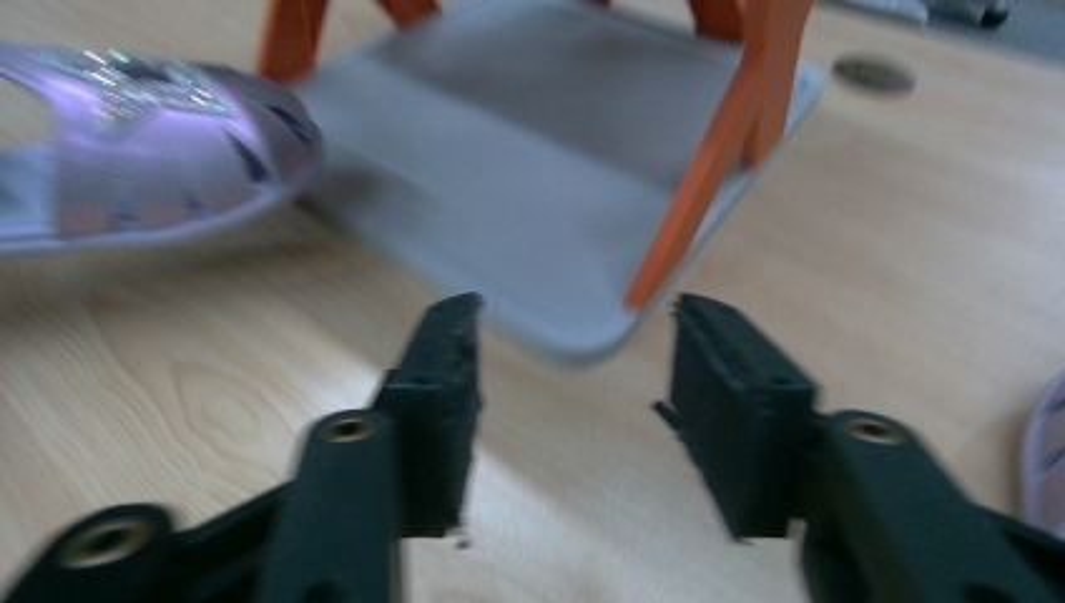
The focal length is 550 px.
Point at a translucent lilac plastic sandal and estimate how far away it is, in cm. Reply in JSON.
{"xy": [182, 149], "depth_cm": 17.3}
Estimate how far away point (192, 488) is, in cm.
16.9
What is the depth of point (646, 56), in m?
0.333
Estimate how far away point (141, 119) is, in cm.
16.9
